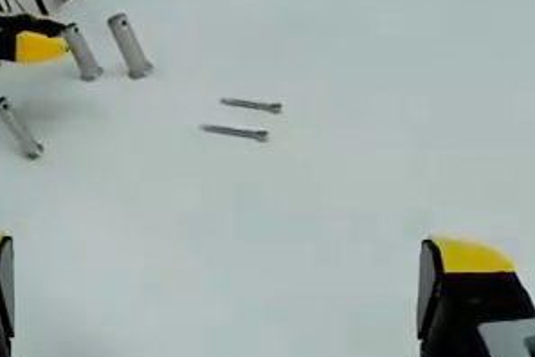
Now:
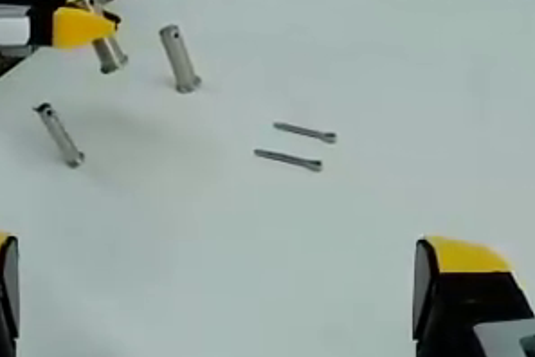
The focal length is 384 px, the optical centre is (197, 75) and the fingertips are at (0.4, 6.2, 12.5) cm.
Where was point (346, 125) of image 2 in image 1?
[293, 98]
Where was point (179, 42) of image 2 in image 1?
[127, 29]
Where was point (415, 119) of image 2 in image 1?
[363, 88]
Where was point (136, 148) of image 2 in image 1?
[91, 135]
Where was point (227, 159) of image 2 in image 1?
[177, 138]
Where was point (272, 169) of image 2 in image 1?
[220, 144]
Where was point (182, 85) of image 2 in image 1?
[134, 71]
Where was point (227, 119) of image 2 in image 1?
[177, 100]
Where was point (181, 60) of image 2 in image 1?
[130, 47]
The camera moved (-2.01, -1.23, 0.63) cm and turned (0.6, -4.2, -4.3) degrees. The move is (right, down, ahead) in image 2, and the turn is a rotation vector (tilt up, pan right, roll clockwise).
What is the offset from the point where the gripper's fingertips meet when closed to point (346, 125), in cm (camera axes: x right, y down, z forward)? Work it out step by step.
Match in image 1: (293, 98)
Lens distortion: too large to triangulate
Depth ≈ 26.8 cm
Right of the camera ≈ 11.1 cm
Down from the camera ≈ 3.7 cm
Offset = (right, down, depth) − fingertips = (11.1, 3.7, 26.8) − (0.4, 6.2, 12.5) = (10.7, -2.5, 14.3) cm
Would the fingertips close on that exact spot? no
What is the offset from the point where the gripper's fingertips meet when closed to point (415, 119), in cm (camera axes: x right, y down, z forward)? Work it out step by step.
Match in image 1: (363, 88)
Lens distortion: too large to triangulate
Depth ≈ 24.6 cm
Right of the camera ≈ 15.8 cm
Down from the camera ≈ 3.3 cm
Offset = (right, down, depth) − fingertips = (15.8, 3.3, 24.6) − (0.4, 6.2, 12.5) = (15.4, -2.9, 12.1) cm
Would the fingertips close on that exact spot? no
